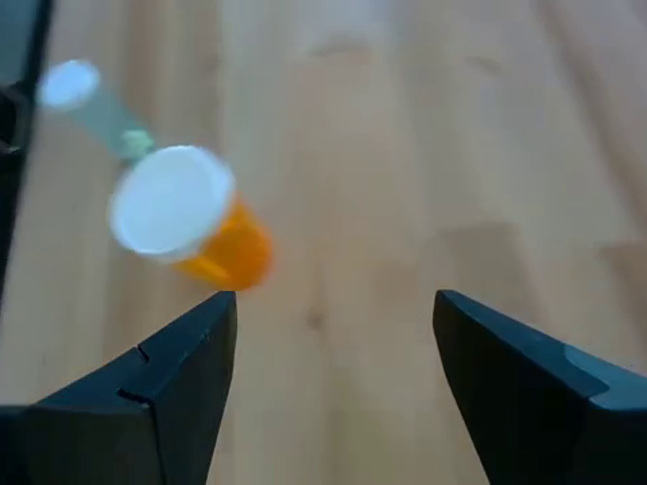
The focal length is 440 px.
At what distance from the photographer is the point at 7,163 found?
0.901ft

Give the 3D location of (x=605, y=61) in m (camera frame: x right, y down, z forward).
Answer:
(0.132, -0.085, 0.209)

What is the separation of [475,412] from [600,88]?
0.18m

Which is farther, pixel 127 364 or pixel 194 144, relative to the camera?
pixel 194 144

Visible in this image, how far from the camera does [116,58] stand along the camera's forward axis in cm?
29.3

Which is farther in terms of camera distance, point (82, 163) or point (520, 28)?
point (82, 163)

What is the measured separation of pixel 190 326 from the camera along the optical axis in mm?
82

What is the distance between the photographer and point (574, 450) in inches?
2.48

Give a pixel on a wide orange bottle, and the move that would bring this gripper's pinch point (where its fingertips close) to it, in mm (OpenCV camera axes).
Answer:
[200,231], offset (-50, -23, 43)

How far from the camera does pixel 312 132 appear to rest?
23.3 cm

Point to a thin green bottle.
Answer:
[90, 100]

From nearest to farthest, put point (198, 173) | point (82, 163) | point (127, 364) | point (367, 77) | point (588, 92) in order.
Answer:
point (127, 364) < point (198, 173) < point (588, 92) < point (367, 77) < point (82, 163)

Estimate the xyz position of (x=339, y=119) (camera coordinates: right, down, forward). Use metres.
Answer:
(0.008, -0.065, 0.232)

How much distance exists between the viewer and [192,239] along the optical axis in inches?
5.98

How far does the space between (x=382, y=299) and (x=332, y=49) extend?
149 mm

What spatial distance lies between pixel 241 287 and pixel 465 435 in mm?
113

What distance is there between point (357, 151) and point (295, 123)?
41 millimetres

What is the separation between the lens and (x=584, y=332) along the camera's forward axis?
0.558 feet

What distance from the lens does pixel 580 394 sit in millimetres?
62
